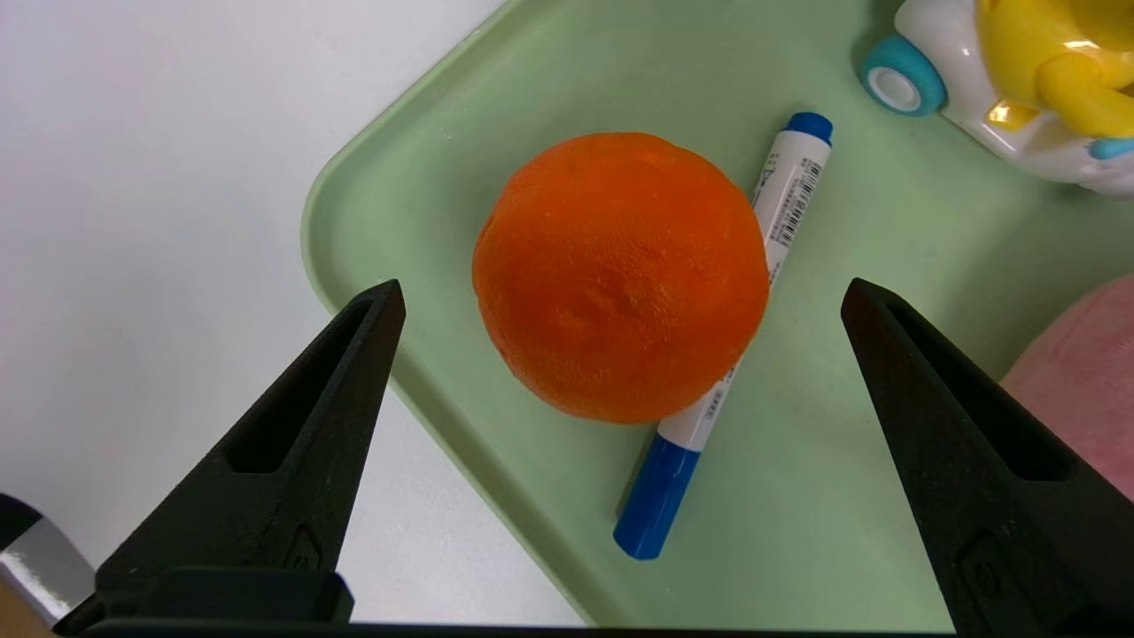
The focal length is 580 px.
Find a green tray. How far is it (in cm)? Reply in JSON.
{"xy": [842, 532], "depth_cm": 19.1}
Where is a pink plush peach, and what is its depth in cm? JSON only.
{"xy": [1081, 372], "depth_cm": 13.3}
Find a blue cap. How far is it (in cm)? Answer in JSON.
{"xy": [657, 501], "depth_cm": 18.0}
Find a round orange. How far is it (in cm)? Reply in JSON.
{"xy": [620, 275], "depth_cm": 11.6}
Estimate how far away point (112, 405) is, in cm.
20.8
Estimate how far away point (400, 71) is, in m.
0.192
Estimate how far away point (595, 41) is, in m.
0.184
